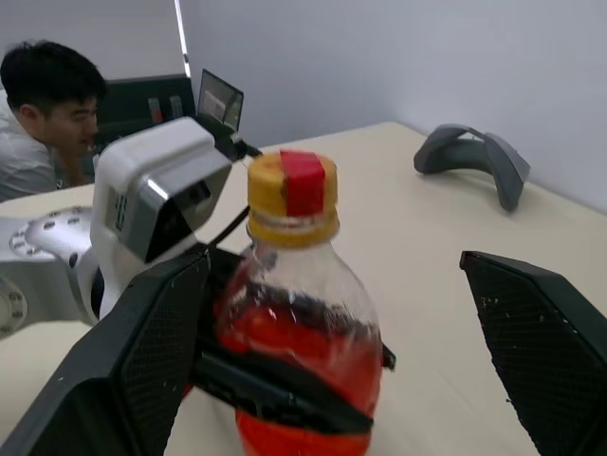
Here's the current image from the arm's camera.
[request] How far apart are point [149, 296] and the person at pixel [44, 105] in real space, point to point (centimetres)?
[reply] 100.3cm
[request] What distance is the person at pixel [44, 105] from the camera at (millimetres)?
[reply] 851mm
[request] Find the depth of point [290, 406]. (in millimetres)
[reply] 122mm
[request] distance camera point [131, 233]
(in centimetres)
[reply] 13.1cm
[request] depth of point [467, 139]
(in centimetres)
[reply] 58.1cm
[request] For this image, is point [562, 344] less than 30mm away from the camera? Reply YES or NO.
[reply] NO
